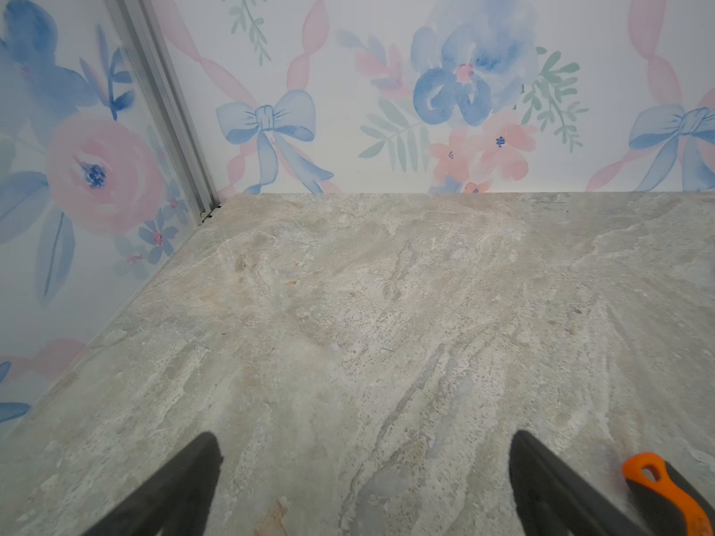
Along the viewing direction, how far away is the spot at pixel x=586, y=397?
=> 19.8 cm
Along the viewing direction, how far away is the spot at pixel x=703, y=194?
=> 38.9 cm
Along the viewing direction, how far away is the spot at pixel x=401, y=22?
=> 36.4 cm
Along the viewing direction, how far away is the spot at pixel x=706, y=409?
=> 18.6 cm
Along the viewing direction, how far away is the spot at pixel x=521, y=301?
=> 26.8 cm
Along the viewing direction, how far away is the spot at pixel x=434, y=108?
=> 41.0 cm
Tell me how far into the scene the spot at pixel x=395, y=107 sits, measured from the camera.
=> 41.4 cm
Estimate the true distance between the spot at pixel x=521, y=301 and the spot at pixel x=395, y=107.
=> 29.2 cm
